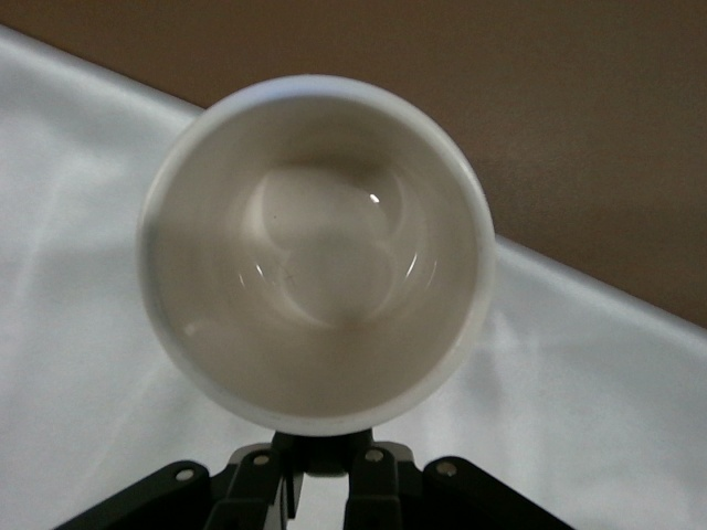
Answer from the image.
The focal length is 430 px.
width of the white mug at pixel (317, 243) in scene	10.6cm
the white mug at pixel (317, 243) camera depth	18.5cm
